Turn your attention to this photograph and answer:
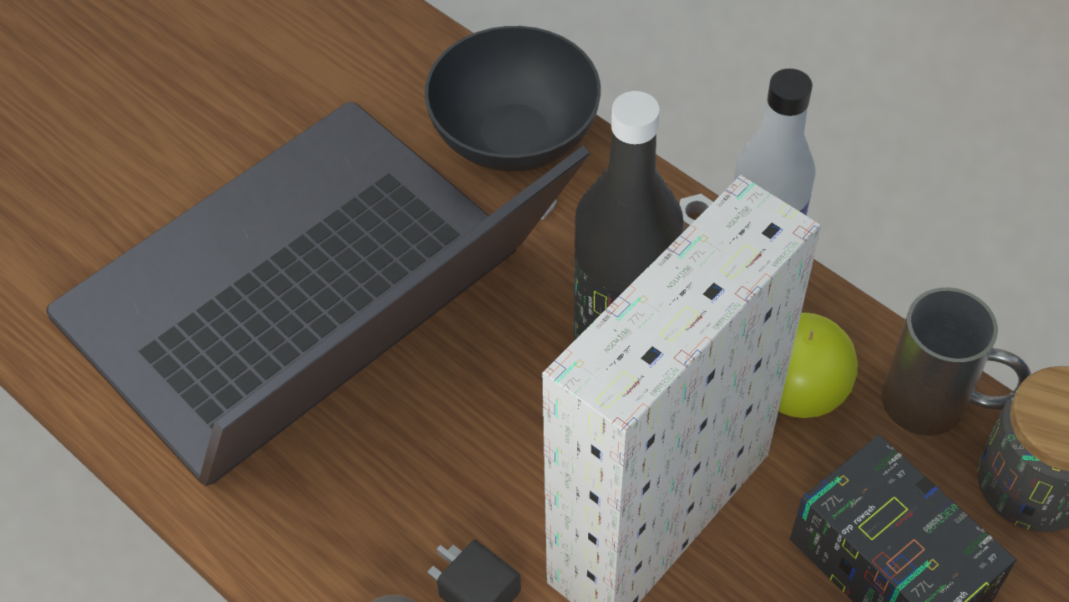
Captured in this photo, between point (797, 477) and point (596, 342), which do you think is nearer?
point (596, 342)

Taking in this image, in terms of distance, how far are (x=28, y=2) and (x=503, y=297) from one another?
0.576m

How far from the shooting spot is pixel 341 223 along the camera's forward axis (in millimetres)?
1279

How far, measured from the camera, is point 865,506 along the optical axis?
1059 mm

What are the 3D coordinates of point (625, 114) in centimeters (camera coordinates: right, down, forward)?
(5.8, -11.8, 96.2)

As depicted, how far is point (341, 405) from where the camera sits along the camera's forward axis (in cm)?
119.4

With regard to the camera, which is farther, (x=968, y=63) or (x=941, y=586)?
(x=968, y=63)

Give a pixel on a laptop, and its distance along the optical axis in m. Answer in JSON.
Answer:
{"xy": [287, 285], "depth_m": 1.244}

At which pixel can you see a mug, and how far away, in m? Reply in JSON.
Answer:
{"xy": [937, 380], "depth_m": 1.106}

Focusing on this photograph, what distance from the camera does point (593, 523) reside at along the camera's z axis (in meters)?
0.965

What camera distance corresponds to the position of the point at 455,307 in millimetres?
1245

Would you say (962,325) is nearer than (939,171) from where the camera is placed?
Yes

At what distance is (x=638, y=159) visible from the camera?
0.984 m

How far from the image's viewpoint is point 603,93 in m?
2.438

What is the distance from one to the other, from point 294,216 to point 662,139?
1183mm

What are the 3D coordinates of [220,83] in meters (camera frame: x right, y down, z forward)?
(-0.288, -0.200, 1.389)

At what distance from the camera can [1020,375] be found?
1.107m

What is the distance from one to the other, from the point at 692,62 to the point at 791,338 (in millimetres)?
1517

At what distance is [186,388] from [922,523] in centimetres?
56.8
